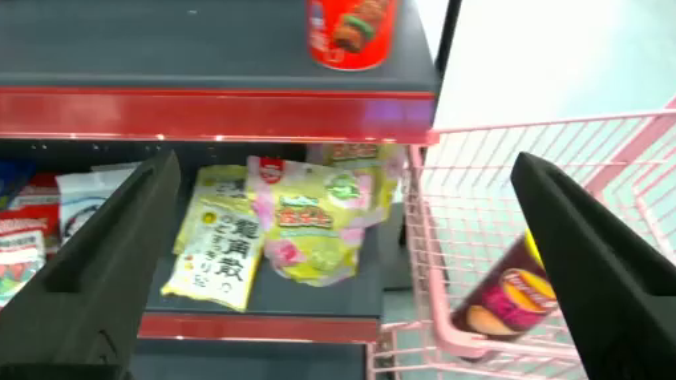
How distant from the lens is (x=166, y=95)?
0.32 metres

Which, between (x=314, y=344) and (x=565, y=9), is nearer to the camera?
(x=314, y=344)

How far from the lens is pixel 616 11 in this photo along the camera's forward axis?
2.36m

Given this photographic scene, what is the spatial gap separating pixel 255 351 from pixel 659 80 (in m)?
2.05

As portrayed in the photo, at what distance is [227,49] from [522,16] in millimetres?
2307

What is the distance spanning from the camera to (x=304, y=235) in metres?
0.62

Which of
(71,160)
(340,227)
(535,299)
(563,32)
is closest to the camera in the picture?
(535,299)

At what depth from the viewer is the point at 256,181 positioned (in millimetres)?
595

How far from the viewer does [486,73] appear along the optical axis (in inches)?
77.67

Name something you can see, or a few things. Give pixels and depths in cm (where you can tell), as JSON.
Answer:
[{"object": "pink wire cart", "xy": [553, 129]}, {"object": "maroon yellow-lidded cylindrical can", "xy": [505, 303], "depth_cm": 42.8}]

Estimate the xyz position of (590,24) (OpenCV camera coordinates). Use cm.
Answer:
(126.3, -83.3, 226.8)

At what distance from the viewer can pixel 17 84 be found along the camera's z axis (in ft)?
1.07

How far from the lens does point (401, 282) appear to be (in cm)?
120.9

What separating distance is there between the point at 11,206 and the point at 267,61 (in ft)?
2.11

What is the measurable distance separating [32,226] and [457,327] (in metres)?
0.65

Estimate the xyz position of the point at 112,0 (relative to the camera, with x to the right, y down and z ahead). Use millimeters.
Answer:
(-226, -189, 421)

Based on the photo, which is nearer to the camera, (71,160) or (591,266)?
(591,266)

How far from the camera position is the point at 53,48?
0.36 metres
